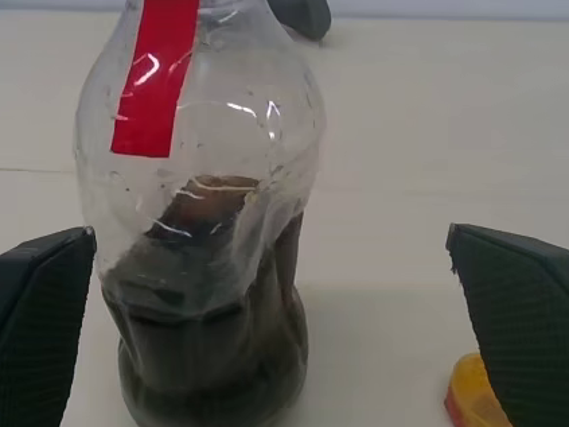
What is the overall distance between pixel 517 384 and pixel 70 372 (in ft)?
0.23

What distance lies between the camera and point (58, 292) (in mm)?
80

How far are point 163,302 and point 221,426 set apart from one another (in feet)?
0.16

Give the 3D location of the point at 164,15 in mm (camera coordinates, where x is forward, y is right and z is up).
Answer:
(103, -24, 40)

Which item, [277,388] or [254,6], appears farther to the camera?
[277,388]

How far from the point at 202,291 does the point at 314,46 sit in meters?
0.43

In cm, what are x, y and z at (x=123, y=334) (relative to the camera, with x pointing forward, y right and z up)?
(14.1, -4.4, -3.3)

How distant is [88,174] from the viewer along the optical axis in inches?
4.69

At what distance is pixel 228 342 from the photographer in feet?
0.45

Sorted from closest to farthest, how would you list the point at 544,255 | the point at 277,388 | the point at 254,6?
the point at 544,255 < the point at 254,6 < the point at 277,388

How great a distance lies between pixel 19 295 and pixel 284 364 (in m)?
0.10

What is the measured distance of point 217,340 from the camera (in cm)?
13.5

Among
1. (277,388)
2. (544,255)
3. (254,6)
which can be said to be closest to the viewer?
(544,255)

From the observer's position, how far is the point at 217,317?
13.0 centimetres

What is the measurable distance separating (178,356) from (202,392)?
0.02 metres

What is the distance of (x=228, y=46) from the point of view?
109mm

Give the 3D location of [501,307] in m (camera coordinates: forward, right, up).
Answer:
(0.089, 0.034, -0.015)

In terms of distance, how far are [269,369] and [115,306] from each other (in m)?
0.05

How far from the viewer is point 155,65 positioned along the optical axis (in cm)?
10.6

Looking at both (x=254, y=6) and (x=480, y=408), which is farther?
(x=480, y=408)

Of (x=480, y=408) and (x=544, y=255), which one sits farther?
(x=480, y=408)

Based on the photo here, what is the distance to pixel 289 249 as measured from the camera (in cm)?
15.1

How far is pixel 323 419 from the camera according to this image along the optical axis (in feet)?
0.59
